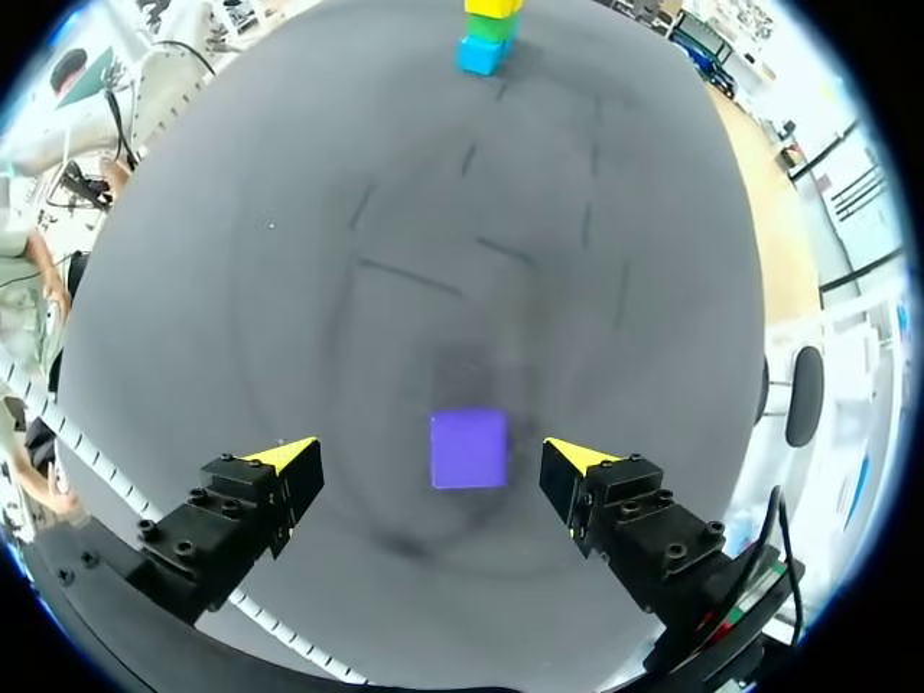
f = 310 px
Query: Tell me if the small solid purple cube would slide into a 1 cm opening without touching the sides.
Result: No
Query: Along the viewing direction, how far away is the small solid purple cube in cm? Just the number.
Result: 11.4
